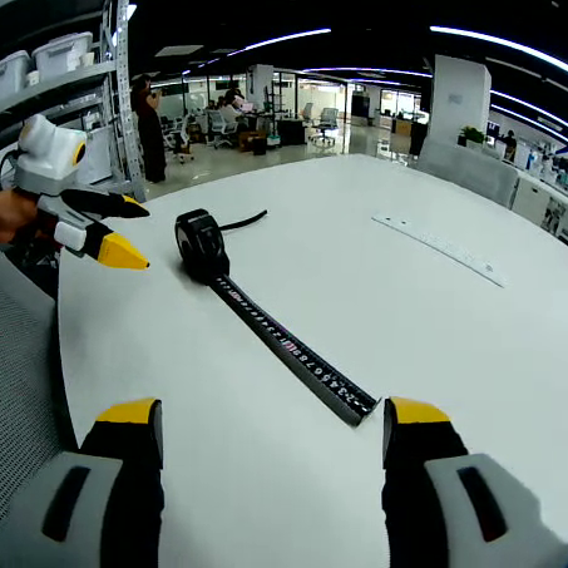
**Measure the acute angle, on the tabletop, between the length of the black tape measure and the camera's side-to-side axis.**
47 degrees.

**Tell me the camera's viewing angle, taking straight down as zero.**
51 degrees.

